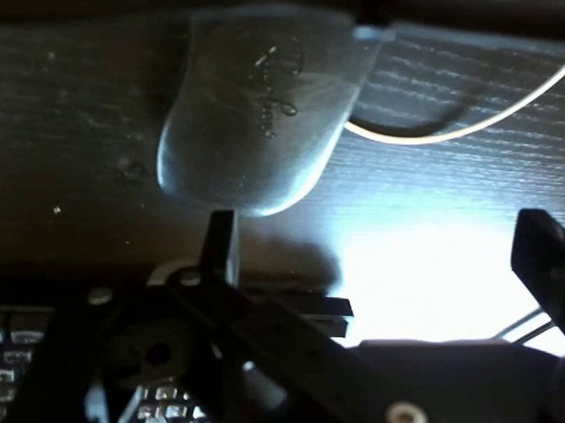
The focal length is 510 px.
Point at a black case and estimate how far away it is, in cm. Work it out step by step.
Location: (259, 116)
Endpoints: (181, 82), (341, 131)
Size in the image = sqrt((341 - 181)**2 + (131 - 82)**2) = 167 px
Actual size ~ 7.4 cm
Depth = focal length * actual size / size in the image = 510 * 7.4 / 167 = 22.6 cm
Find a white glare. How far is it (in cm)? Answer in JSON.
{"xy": [432, 275], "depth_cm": 36.7}
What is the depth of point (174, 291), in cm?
11.0
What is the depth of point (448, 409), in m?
0.081
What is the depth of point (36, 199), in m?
0.263
